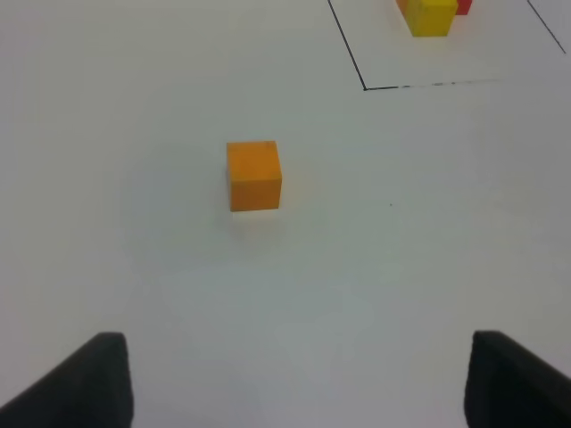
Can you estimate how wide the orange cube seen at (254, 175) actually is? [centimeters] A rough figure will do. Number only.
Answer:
4
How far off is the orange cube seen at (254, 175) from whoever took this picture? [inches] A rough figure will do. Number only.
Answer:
16
